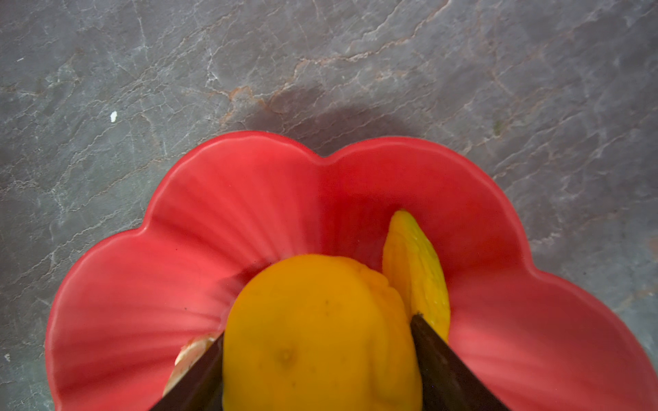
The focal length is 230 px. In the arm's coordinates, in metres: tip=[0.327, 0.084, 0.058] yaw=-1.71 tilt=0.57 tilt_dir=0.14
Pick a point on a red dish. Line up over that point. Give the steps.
Red dish: at (252, 203)
Spot straight below the gripper: (322, 331)
Gap right in the picture ≈ -0.038 m
Gap up in the picture ≈ 0.051 m
Picture right, in the arm's axes = (cos(yaw), sin(yaw)) = (cos(-1.71), sin(-1.71)) = (-0.139, -0.990)
Picture up, in the arm's axes = (-sin(yaw), cos(yaw)) = (0.990, -0.139)
Move = gap right × picture right + gap up × picture up = -0.038 × (-0.139, -0.990) + 0.051 × (0.990, -0.139) = (0.056, 0.031) m
Target = tip + move = (0.327, 0.084) + (0.056, 0.031) = (0.383, 0.115) m
Distance to move = √(0.056² + 0.031²) = 0.064 m
Already lined up (within 0.02 m)? 0.064 ≥ 0.02, so no
